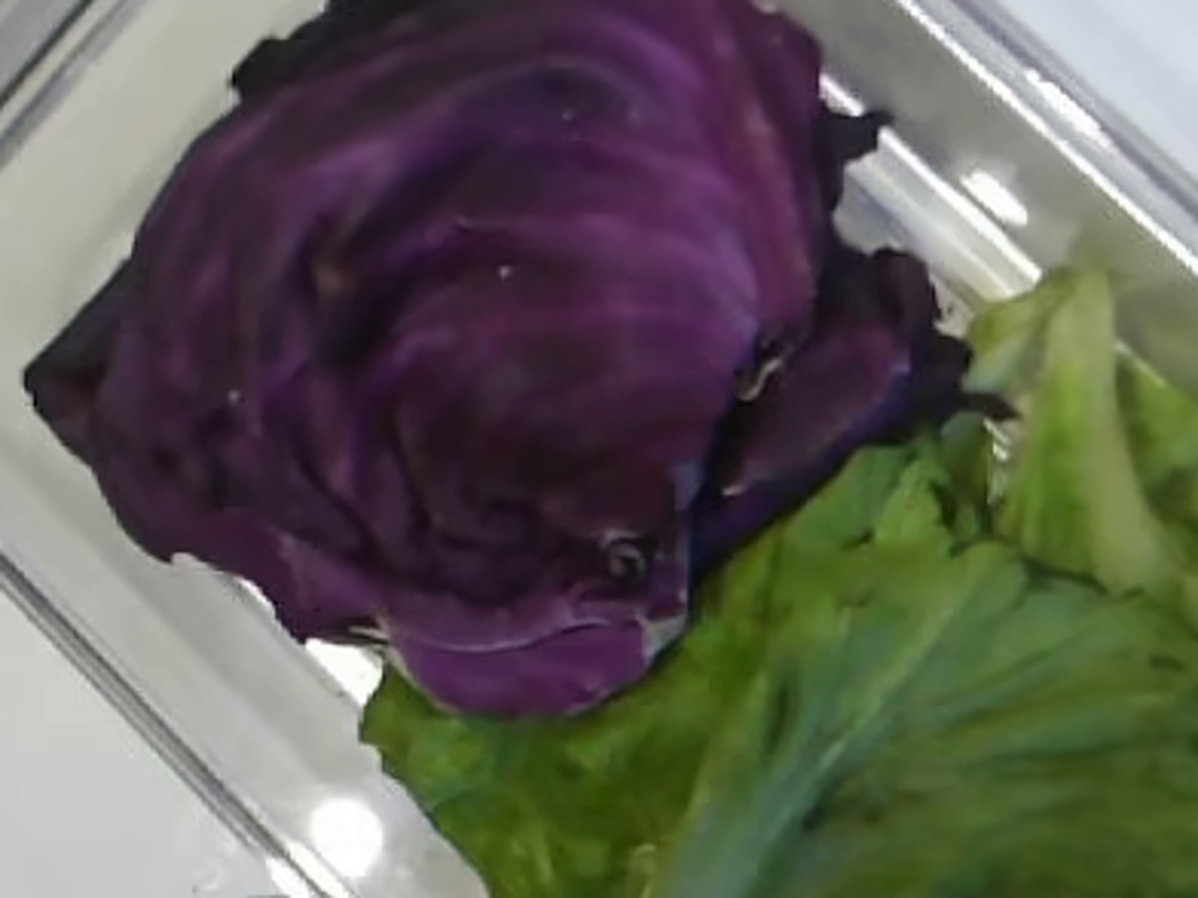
the purple cabbage est. width (cm):
10.7
the purple cabbage depth from viewpoint (cm):
19.4
the lettuce depth value (cm):
19.4
